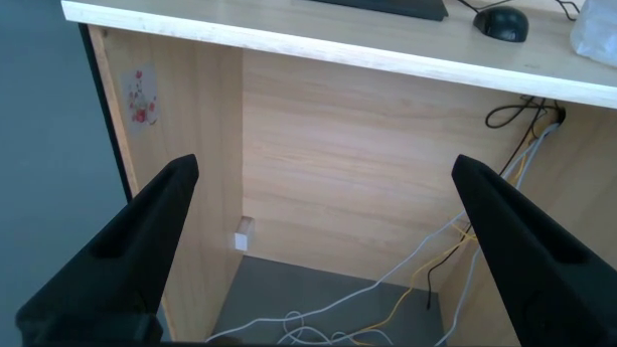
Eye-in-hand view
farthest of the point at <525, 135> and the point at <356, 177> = the point at <356, 177>
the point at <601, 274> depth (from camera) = 77 millimeters
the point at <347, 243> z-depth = 1094 millimeters
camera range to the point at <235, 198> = 958 millimeters
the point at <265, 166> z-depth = 954 millimeters
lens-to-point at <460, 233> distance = 978 millimeters
